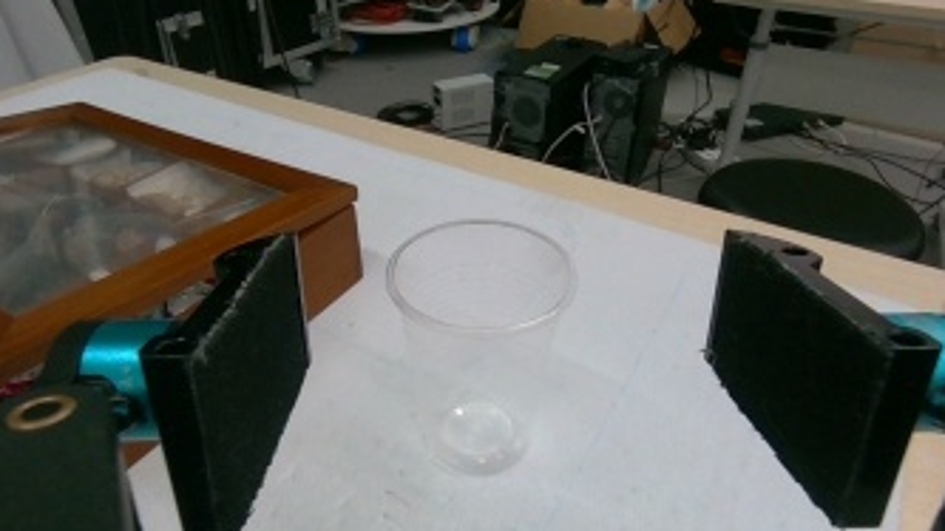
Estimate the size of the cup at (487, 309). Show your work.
True span ≈ 10.4 cm
Edge pixels: (468, 221), (521, 457)
Span in pixels = √((521 − 468)² + (457 − 221)²) = 242 px
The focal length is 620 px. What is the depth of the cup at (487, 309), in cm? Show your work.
Depth = focal length × true span / span in pixels = 620 × 10.4 / 242 = 26.6 cm
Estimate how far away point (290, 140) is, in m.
0.538
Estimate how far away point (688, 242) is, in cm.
41.3
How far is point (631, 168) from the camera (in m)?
1.807
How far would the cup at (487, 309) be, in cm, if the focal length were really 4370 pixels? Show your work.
Depth = focal length × true span / span in pixels = 4370 × 10.4 / 242 = 187.8 cm
